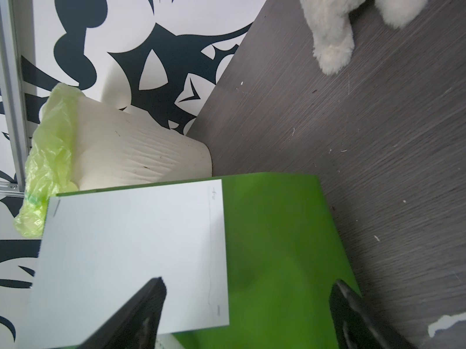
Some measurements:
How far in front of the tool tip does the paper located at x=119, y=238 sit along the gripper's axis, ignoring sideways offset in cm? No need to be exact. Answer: 5 cm forward.
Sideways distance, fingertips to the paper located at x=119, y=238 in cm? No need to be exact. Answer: Something like 10 cm left.
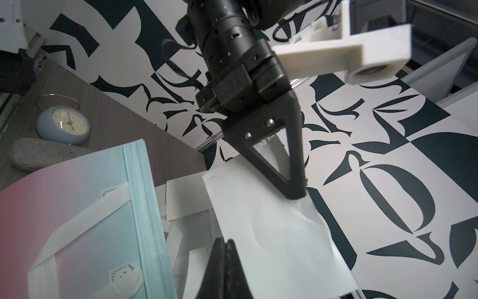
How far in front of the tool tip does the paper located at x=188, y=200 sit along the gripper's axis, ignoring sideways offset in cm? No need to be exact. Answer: 21 cm forward.
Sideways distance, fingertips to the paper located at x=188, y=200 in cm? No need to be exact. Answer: Something like 9 cm left.
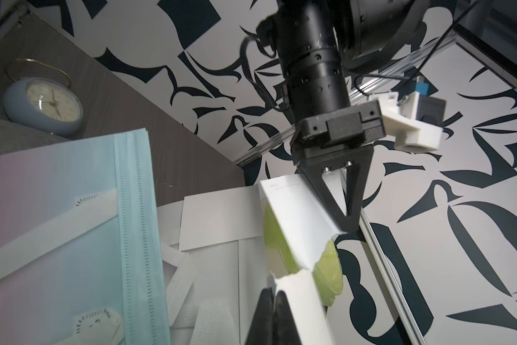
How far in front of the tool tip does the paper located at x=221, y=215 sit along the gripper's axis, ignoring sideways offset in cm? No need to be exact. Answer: 21 cm forward.
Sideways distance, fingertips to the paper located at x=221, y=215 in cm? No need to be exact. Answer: Something like 10 cm left.
